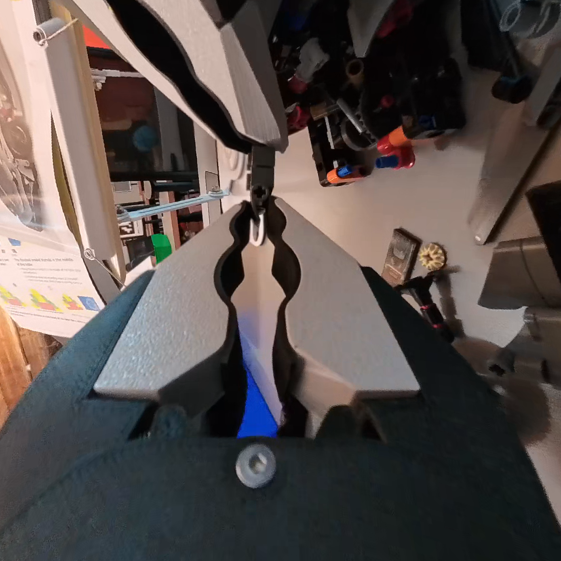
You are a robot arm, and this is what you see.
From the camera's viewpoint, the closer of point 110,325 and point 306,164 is point 110,325.
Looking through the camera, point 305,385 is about 7.3 cm away.
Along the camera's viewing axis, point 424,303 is 15.7 cm out.
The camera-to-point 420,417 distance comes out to 6.5 cm.
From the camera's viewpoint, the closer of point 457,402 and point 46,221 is point 457,402.
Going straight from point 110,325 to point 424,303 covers 13.3 cm.
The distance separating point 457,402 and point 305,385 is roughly 2.9 cm.
